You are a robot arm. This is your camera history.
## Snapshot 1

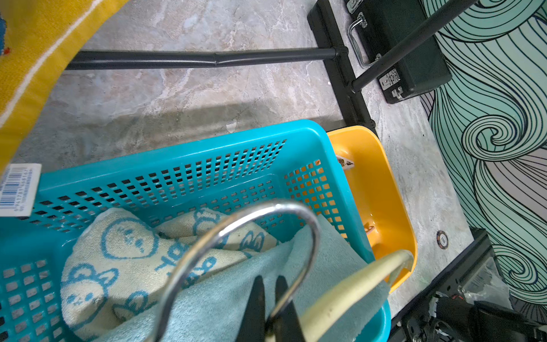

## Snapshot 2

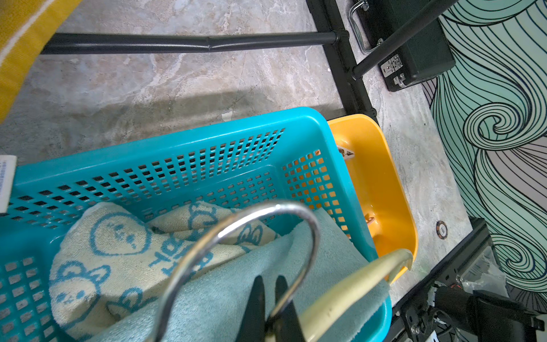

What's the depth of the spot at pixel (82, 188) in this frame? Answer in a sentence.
The spot at pixel (82, 188) lies at roughly 15.5 cm from the camera.
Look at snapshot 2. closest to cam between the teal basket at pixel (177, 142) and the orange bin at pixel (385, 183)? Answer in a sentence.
Of the teal basket at pixel (177, 142) and the orange bin at pixel (385, 183), the shallower in depth is the teal basket.
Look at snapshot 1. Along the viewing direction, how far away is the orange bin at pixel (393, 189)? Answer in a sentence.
Seen from the camera, the orange bin at pixel (393, 189) lies at a depth of 34.0 cm.
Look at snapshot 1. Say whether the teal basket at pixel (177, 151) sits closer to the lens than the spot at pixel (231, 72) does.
yes
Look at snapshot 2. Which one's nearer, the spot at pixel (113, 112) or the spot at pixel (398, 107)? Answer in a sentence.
In the comparison between the spot at pixel (113, 112) and the spot at pixel (398, 107), the closer to the camera is the spot at pixel (113, 112).
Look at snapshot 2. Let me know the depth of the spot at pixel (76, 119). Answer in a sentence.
From where the picture was taken, the spot at pixel (76, 119) is about 22.3 cm away.
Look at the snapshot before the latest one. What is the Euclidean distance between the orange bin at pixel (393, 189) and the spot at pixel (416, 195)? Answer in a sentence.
A straight line from the orange bin at pixel (393, 189) to the spot at pixel (416, 195) would be 17.8 cm long.
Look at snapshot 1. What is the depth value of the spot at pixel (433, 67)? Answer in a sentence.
Measured from the camera, the spot at pixel (433, 67) is 47.3 cm away.
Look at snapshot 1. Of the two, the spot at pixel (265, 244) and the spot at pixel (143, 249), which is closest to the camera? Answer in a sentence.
Of the spot at pixel (265, 244) and the spot at pixel (143, 249), nearest the camera position is the spot at pixel (143, 249).
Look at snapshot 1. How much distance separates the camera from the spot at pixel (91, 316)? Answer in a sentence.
The estimated depth of the spot at pixel (91, 316) from the camera is 18.6 cm.
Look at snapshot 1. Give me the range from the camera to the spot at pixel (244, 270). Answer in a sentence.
Seen from the camera, the spot at pixel (244, 270) lies at a depth of 21.8 cm.
